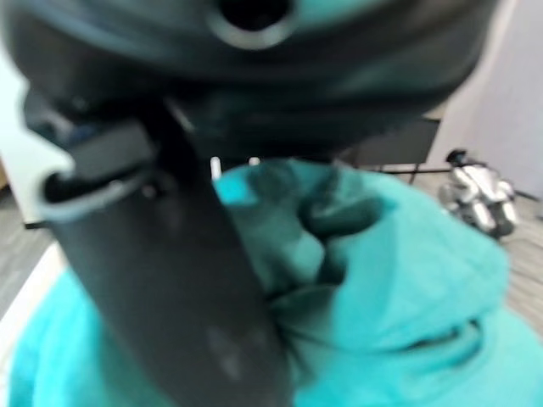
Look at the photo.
### What is the distance between the camera and the point at column 374, row 264? Report lengths in inches.
2.8

### Tell me the distance from the viewpoint to the point at column 469, row 278. Report lengths in inches.
2.8

### Give me the range from the camera to the point at column 426, row 230. Report lengths in inches.
3.0

### How much distance separates the camera from the point at column 336, row 309? Report lengths in inches.
2.7

### Depth to the point at column 265, row 329, please. Report lengths in inches.
2.9

